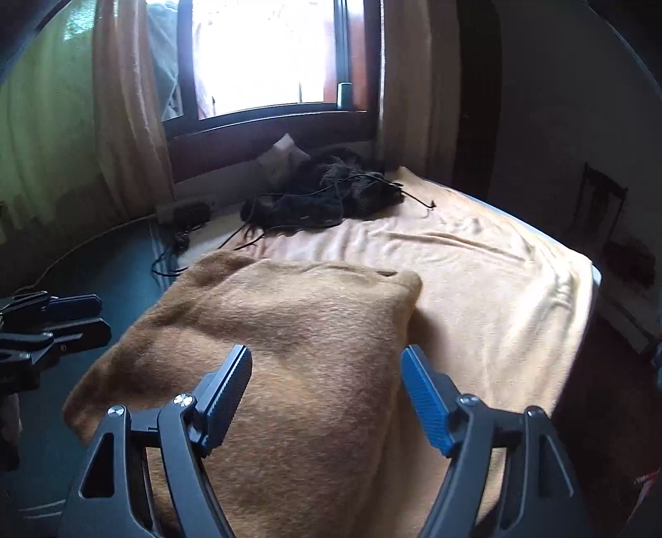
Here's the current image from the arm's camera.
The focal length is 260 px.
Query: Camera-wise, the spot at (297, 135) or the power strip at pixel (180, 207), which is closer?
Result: power strip at pixel (180, 207)
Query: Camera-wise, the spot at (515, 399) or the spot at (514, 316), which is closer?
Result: spot at (515, 399)
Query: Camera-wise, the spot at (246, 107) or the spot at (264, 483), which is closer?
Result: spot at (264, 483)
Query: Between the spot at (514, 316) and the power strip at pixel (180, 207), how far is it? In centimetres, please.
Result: 73.5
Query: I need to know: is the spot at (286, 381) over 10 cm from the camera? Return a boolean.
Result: True
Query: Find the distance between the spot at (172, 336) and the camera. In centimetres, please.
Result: 19.8
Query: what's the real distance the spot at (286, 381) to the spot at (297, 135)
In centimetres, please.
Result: 70.5
